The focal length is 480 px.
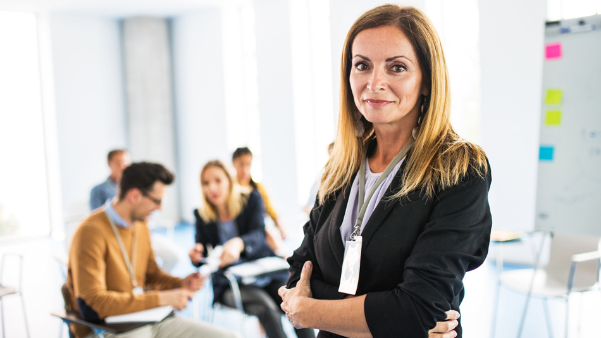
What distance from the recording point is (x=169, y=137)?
8.74 m

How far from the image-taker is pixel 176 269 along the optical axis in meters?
5.77

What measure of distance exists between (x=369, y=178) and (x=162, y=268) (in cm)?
372

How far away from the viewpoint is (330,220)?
1348mm

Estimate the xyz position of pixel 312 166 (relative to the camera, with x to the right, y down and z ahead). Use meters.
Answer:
(0.18, -0.03, 7.18)

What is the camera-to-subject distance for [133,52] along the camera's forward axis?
8494mm

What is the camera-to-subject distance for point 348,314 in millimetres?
1156

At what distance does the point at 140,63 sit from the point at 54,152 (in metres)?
2.11

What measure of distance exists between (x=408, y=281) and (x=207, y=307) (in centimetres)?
357

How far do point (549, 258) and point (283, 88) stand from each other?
175 inches

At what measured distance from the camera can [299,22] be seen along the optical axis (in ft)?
22.5

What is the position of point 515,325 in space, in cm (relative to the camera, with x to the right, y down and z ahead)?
(169, 123, 374)

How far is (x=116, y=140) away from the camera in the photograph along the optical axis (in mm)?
8630

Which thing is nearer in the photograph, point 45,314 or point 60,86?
point 45,314

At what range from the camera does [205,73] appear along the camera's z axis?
830cm

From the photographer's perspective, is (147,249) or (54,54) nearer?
(147,249)

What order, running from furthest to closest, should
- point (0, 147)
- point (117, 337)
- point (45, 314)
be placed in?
point (0, 147) → point (45, 314) → point (117, 337)

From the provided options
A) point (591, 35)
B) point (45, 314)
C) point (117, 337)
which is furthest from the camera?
point (45, 314)

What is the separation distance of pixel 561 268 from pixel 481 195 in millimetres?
2685

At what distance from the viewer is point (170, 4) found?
25.3 feet

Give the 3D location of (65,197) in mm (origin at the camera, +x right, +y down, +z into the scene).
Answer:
(-3932, 471, 7997)

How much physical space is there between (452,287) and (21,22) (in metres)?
8.55

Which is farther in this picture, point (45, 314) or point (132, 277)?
point (45, 314)
